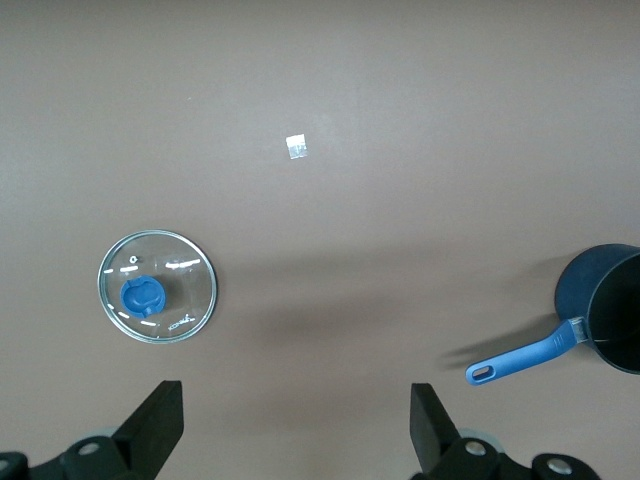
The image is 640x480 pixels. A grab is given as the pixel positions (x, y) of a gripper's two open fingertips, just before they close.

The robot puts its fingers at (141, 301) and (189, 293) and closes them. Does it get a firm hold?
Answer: No

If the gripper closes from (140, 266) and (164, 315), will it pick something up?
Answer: Yes

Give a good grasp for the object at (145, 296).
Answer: [[135, 268], [168, 314]]

